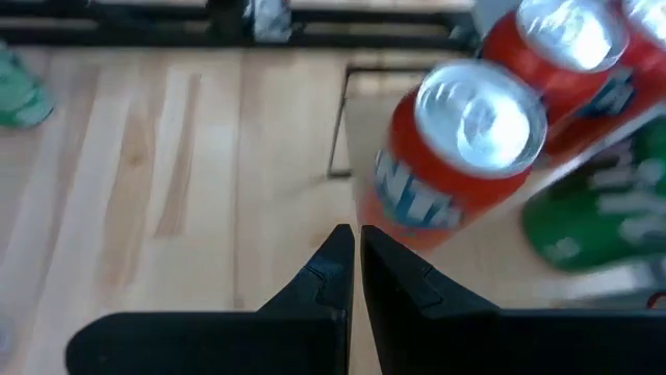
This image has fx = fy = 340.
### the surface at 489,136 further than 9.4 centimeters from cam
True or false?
true

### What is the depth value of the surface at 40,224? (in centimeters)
It's 36.2 centimeters away.

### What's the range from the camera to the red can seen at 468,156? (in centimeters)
It's about 12.8 centimeters away.

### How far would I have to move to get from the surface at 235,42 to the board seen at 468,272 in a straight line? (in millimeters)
Roughly 436 millimeters.

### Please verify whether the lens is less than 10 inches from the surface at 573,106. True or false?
true

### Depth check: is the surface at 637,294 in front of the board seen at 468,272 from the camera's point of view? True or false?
true

